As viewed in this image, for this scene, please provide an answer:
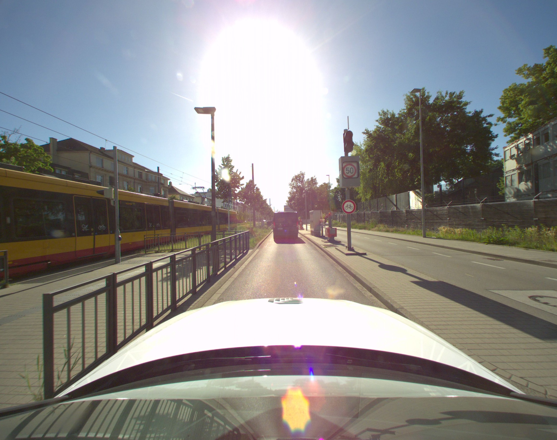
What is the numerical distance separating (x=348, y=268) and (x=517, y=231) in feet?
33.4

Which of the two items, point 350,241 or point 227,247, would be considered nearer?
point 227,247

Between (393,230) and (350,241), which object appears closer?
(350,241)

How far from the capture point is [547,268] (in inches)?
239

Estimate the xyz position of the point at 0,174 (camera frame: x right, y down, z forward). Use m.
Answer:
(-7.92, -1.24, 5.86)

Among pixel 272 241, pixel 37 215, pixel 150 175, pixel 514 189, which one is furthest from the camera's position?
pixel 150 175

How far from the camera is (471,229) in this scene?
12396mm

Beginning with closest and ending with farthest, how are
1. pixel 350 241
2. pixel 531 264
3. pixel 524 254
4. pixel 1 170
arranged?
pixel 1 170, pixel 531 264, pixel 524 254, pixel 350 241

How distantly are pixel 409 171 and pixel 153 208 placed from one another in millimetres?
25772

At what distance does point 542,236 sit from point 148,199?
64.5 ft

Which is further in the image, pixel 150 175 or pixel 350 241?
pixel 150 175

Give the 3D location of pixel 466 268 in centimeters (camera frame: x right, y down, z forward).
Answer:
(543, 144, 615)

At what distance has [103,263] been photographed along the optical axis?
7901mm

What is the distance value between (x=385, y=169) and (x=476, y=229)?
19.3m

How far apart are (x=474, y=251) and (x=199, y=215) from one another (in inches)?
790

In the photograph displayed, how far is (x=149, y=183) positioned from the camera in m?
57.7

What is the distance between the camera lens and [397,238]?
15.1 metres

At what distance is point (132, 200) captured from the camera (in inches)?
436

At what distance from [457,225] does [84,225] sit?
2030 cm

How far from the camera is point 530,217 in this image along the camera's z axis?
976 cm

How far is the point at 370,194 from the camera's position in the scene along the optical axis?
2097 inches

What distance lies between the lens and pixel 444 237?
13.2 meters

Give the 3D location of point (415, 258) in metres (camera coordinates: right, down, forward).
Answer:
(4.92, 1.47, 7.73)
